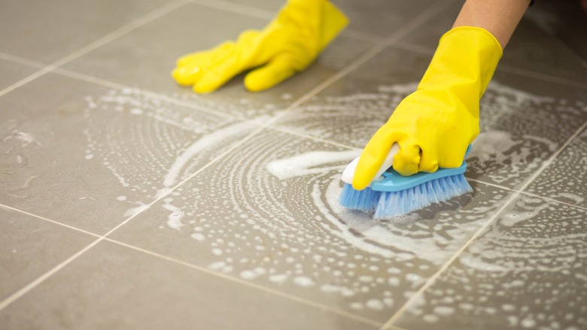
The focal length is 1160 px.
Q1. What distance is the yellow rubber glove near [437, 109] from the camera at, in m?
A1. 1.37 m

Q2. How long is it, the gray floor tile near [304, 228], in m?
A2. 0.38 m

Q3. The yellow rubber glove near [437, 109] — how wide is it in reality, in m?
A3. 0.09 m

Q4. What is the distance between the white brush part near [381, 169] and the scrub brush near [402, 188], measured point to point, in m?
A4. 0.04 m

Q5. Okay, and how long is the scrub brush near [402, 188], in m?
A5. 0.15 m

